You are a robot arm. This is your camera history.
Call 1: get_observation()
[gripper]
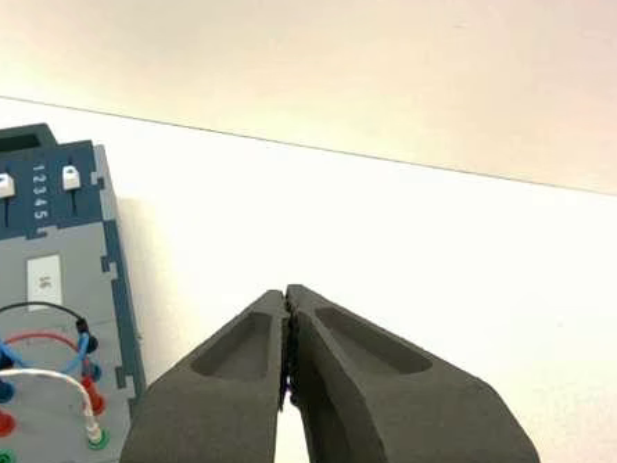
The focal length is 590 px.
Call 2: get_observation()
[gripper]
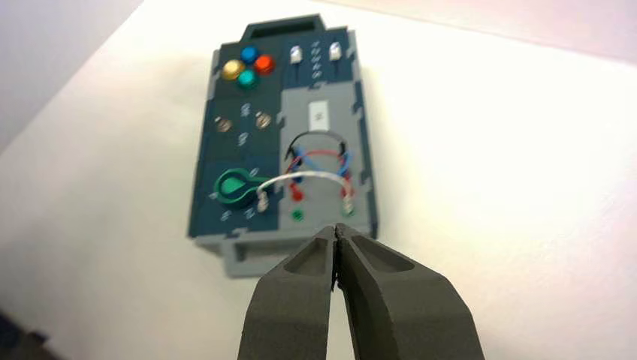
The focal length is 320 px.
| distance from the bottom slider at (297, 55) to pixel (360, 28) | 7.8 inches |
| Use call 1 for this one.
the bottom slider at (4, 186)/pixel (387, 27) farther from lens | pixel (387, 27) |
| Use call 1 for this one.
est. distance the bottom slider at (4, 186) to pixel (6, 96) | 12.2 inches |
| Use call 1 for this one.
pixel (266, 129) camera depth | 27.7 inches |
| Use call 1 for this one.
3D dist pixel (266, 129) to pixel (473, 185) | 9.6 inches |
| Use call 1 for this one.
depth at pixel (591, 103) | 24.0 inches |
